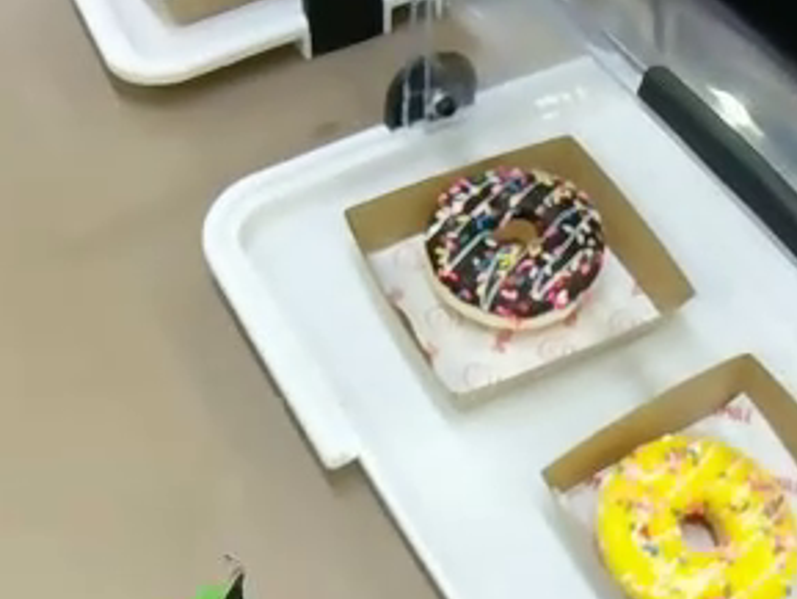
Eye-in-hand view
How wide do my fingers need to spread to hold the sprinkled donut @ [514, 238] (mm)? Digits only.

92

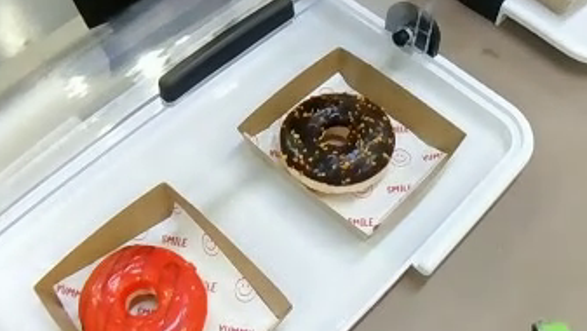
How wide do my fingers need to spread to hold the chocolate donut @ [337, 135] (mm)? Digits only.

90

